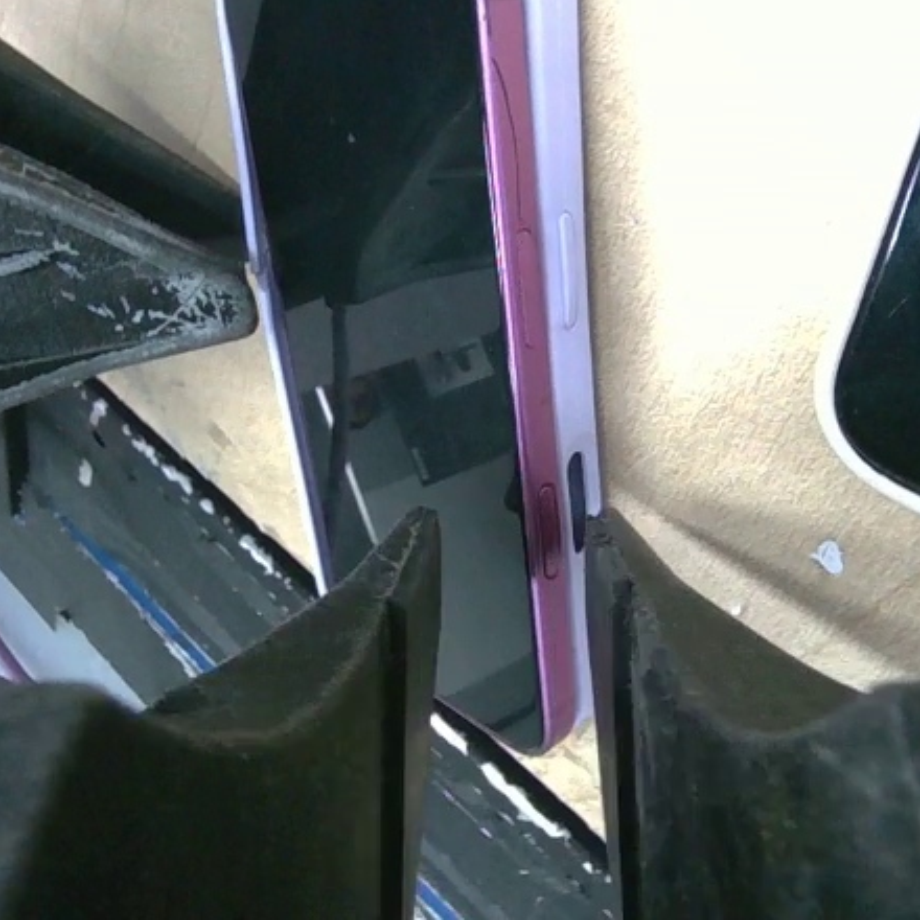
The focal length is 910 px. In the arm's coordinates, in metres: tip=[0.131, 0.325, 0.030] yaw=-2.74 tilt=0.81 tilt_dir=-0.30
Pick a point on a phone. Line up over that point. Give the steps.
Phone: pixel (398, 19)
Going straight down, the gripper lands at: (543, 507)
Gap right in the picture ≈ -0.026 m
Gap up in the picture ≈ 0.076 m
Picture right, in the arm's axes = (cos(yaw), sin(yaw)) = (cos(-2.74), sin(-2.74)) = (-0.920, -0.391)
Picture up, in the arm's axes = (-sin(yaw), cos(yaw)) = (0.391, -0.920)
Move = gap right · picture right + gap up · picture up = -0.026 · (-0.920, -0.391) + 0.076 · (0.391, -0.920) = (0.054, -0.060) m
Goal = tip + move = (0.131, 0.325) + (0.054, -0.060) = (0.185, 0.265) m
Length of the move = √(0.054² + (-0.060)²) = 0.081 m
Lined up already (within 0.02 m)? 0.081 ≥ 0.02, so no
